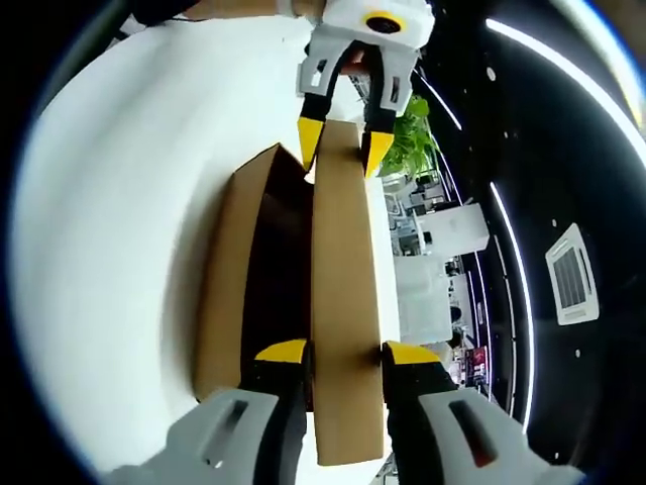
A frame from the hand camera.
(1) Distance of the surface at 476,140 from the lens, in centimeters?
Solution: 348.8 centimeters
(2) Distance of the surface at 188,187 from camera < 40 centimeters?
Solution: yes
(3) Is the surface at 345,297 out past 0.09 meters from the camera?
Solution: yes
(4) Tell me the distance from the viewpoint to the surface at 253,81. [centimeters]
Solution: 32.6 centimeters
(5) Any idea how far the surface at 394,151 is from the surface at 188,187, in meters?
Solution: 0.591 meters
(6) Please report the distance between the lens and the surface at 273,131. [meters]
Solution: 0.366 meters
